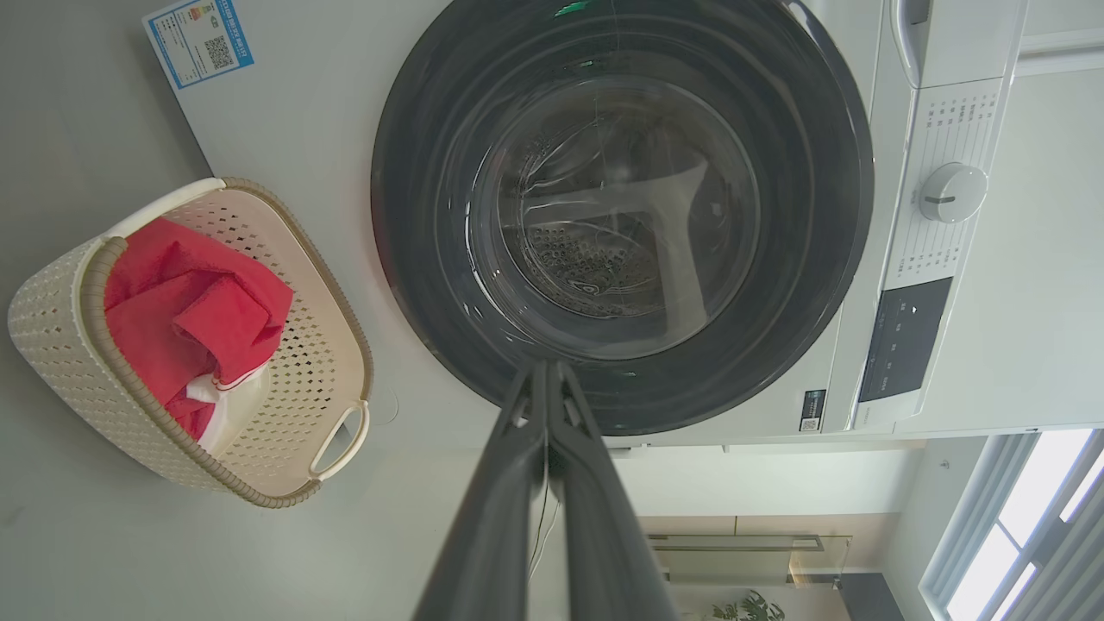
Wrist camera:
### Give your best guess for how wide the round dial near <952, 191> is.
49 mm.

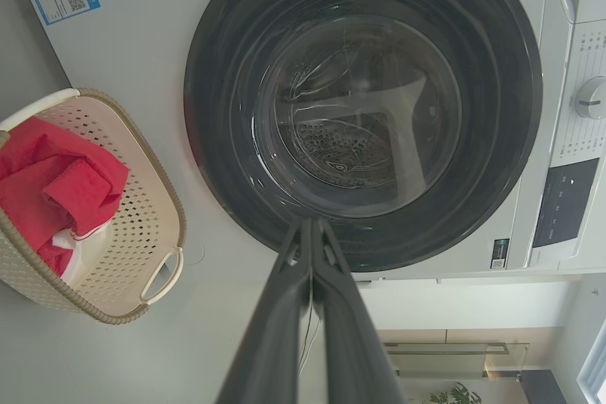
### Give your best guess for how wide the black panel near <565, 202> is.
64 mm.

